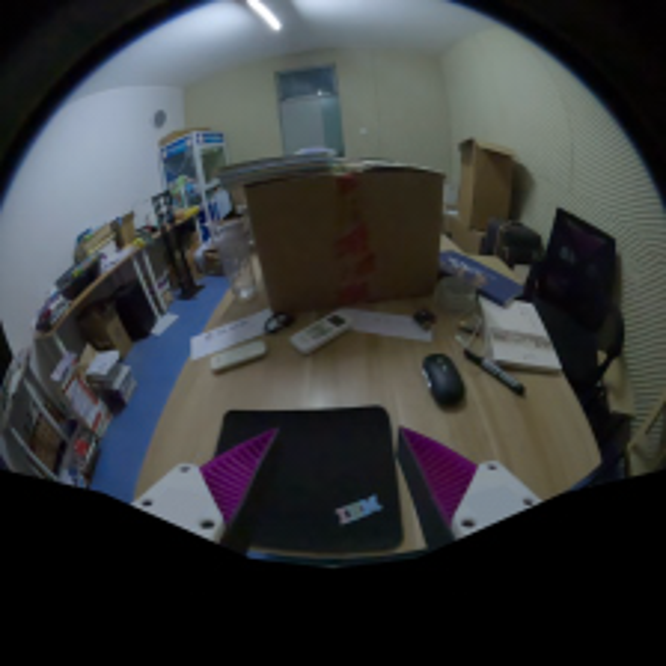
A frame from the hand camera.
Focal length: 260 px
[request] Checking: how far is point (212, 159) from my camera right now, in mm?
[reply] Roughly 2655 mm.
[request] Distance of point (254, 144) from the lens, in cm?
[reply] Somewhere near 283 cm.
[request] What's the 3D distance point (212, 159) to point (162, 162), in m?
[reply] Approximately 0.75 m.
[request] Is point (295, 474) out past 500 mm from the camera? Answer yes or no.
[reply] No
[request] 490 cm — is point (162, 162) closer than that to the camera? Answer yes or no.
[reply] Yes
